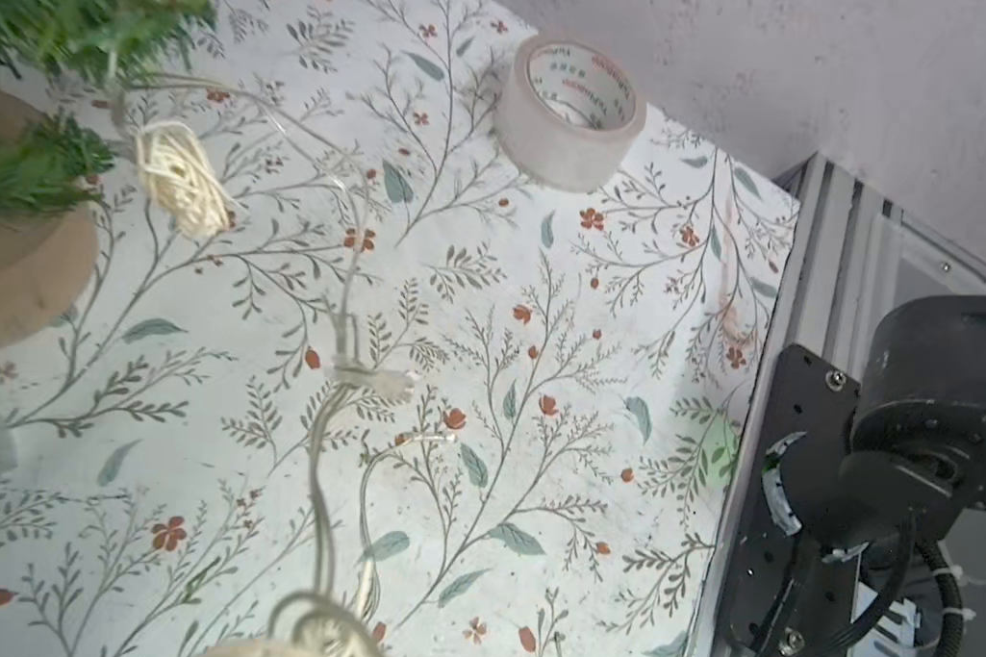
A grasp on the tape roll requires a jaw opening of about 9 cm.
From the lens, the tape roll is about 42 cm away.
